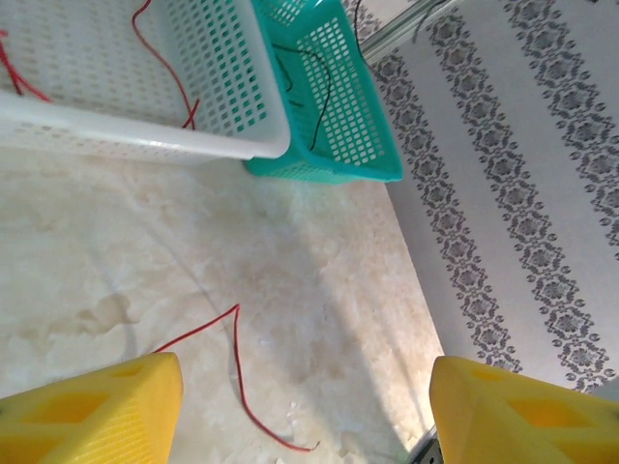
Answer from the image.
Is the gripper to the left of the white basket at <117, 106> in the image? No
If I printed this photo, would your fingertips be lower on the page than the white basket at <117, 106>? Yes
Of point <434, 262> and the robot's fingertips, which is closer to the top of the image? Point <434, 262>
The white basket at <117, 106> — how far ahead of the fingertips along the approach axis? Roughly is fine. 12 inches
